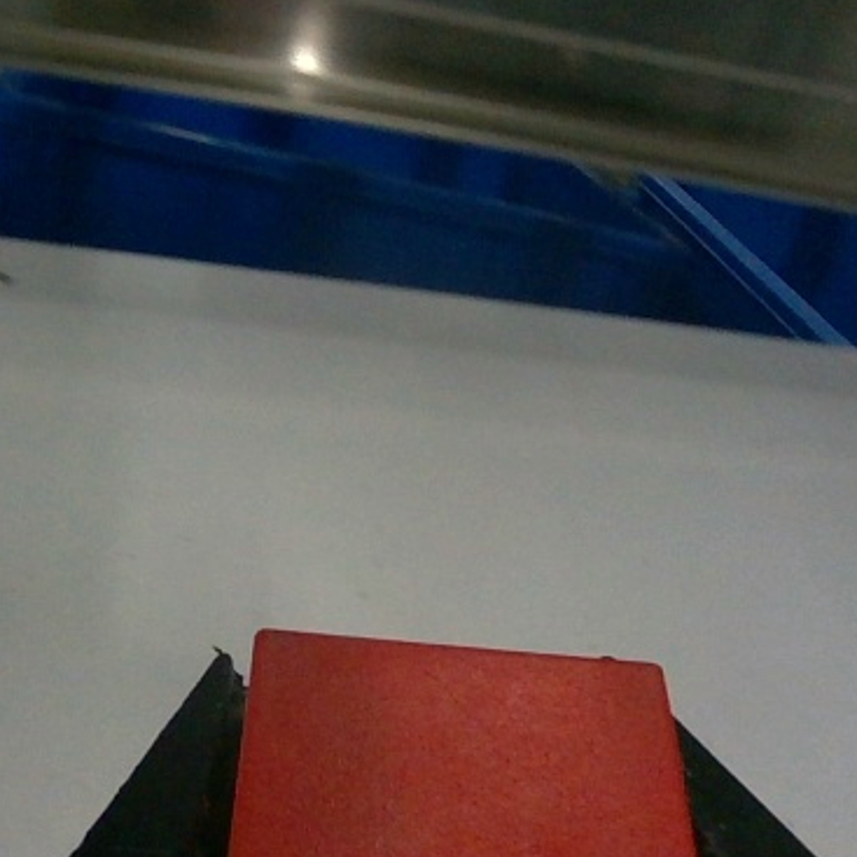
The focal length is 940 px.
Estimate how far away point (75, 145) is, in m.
0.587
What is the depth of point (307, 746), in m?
0.074
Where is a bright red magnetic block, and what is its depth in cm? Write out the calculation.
Pixel: (461, 830)
Opposite edges: (234, 824), (690, 824)
Size in pixels = 690 - 234 = 456 px
Real size ≈ 3.6 cm
Depth = focal length × real size / size in pixels = 940 × 3.6 / 456 = 7.4 cm
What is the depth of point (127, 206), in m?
0.608
